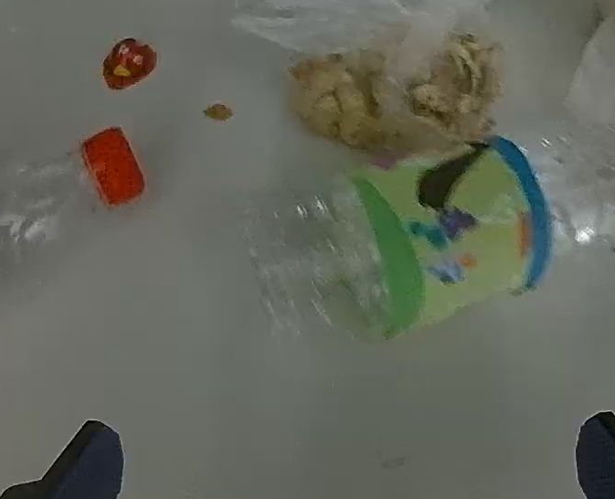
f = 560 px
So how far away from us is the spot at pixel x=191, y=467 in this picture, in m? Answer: 0.214
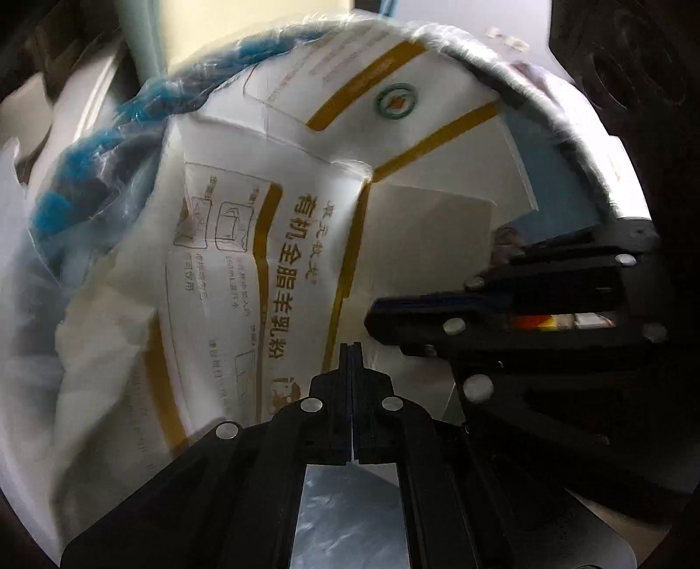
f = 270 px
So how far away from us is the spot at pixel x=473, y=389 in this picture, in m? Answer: 0.061
